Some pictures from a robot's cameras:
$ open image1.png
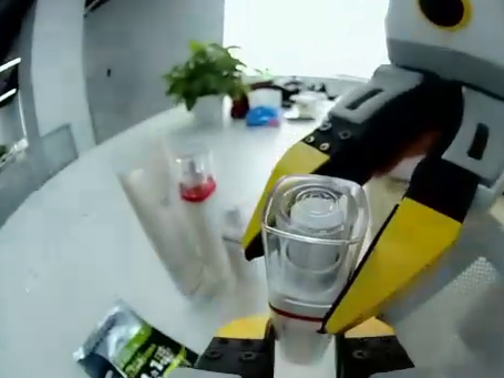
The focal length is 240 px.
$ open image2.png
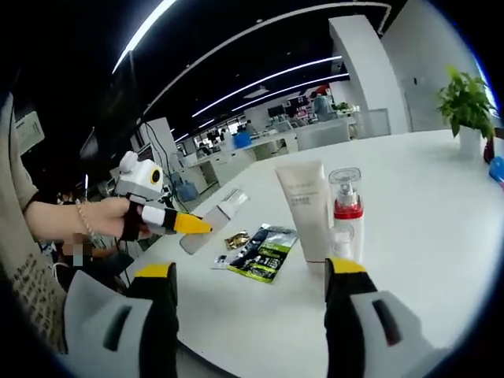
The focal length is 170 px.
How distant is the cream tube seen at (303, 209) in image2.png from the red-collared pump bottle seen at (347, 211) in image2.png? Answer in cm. Around 5.5 cm.
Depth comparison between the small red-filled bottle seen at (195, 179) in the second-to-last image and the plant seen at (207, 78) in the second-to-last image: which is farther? It's the plant.
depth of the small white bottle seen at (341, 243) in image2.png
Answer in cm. I'd estimate 13.8 cm.
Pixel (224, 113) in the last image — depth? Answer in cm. Depth: 510.5 cm.
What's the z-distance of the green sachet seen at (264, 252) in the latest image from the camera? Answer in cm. It's roughly 33.0 cm from the lens.
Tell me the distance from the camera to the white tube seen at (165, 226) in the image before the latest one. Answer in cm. The camera is 18.9 cm from the white tube seen at (165, 226) in the image before the latest one.
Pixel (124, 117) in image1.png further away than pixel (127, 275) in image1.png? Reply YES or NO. YES.
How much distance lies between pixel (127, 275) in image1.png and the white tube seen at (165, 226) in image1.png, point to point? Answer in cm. That's roughly 18.3 cm.
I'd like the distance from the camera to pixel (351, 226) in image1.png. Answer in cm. The camera is 5.9 cm from pixel (351, 226) in image1.png.
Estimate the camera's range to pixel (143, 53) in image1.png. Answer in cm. Somewhere near 215.5 cm.
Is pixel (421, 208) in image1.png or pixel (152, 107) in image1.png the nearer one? I'd say pixel (421, 208) in image1.png.
